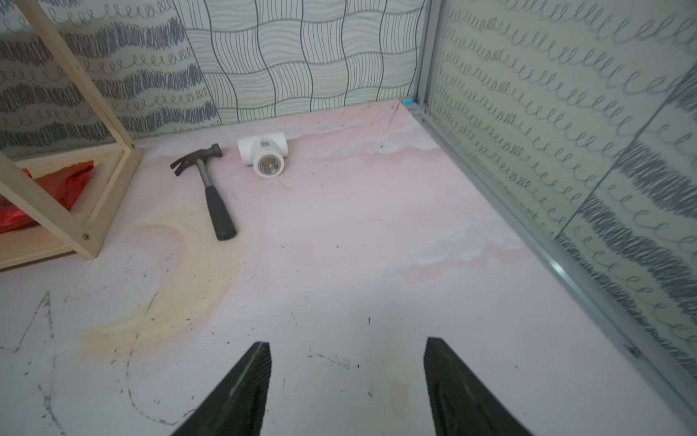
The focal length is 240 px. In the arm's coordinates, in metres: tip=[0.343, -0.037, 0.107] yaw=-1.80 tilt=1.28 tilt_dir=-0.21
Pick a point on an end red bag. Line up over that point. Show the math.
End red bag: at (64, 184)
Spot straight below the gripper: (352, 408)
Offset right in the image: about -0.295 m
Offset up in the image: about 0.164 m
Image right, in the arm's axes = (cos(yaw), sin(yaw)) = (cos(-1.80), sin(-1.80)) = (-0.227, -0.974)
Image up, in the arm's axes = (-sin(yaw), cos(yaw)) = (0.974, -0.227)
Move = offset right * image right + offset up * image up = -0.295 * (-0.227, -0.974) + 0.164 * (0.974, -0.227) = (0.227, 0.250) m
New position = tip + move = (0.343, -0.037) + (0.227, 0.250) = (0.570, 0.213) m
Length of the move = sqrt(0.227^2 + 0.250^2) = 0.338 m
Lined up before the move (within 0.02 m)? 0.338 >= 0.02, so no
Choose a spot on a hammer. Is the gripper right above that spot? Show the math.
Hammer: at (223, 226)
Spot straight below the gripper: (352, 408)
Offset right in the image: about -0.131 m
Offset up in the image: about 0.139 m
Image right, in the arm's axes = (cos(yaw), sin(yaw)) = (cos(-1.80), sin(-1.80)) = (-0.227, -0.974)
Image up, in the arm's axes = (-sin(yaw), cos(yaw)) = (0.974, -0.227)
Move = offset right * image right + offset up * image up = -0.131 * (-0.227, -0.974) + 0.139 * (0.974, -0.227) = (0.165, 0.096) m
New position = tip + move = (0.343, -0.037) + (0.165, 0.096) = (0.508, 0.059) m
Length of the move = sqrt(0.165^2 + 0.096^2) = 0.191 m
Lined up (within 0.02 m)? 0.191 >= 0.02, so no
